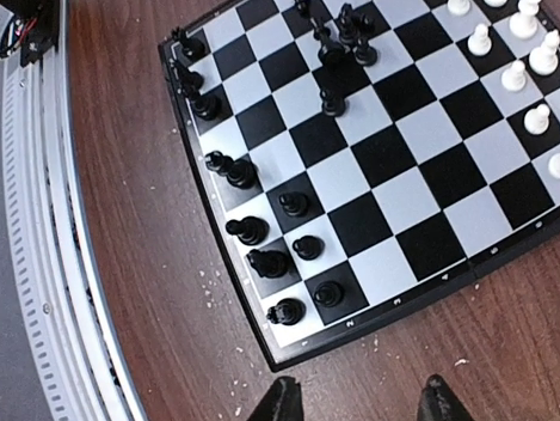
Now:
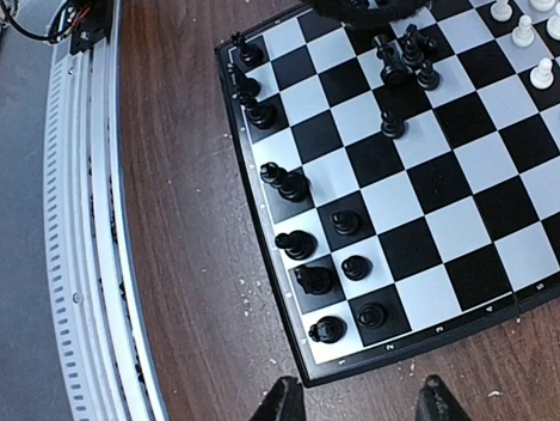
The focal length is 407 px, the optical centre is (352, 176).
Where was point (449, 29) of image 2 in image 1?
[385, 5]
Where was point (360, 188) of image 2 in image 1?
[305, 169]
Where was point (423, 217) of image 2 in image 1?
[370, 191]
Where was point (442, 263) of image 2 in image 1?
[393, 236]
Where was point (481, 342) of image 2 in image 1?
[442, 311]
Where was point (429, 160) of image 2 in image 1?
[372, 135]
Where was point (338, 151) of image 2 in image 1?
[282, 134]
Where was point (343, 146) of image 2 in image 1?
[286, 129]
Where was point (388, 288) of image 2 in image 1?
[342, 265]
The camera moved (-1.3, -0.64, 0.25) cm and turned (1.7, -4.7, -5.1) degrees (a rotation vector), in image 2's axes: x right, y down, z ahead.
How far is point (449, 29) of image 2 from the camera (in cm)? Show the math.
Same point in image 1: (385, 5)
Lens distortion: too large to triangulate
Depth by eye: about 27.5 cm
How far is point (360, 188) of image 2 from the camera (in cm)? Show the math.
Same point in image 1: (305, 169)
Lens distortion: small
With the camera's turn undone = (305, 169) rotated by (-1.7, 4.7, 5.1) degrees = (339, 178)
Parallax in x = 339 - 360 = -21 px
Pixels from centre = 339 - 352 = -13 px
Depth = (focal length * move right - pixels from centre * move ahead) / parallax = (407 * (-1.3) - (-13) * 0.25) / (-21) = (-529.1 - (-3.25)) / (-21) = -525.85 / (-21) = 25.0 cm
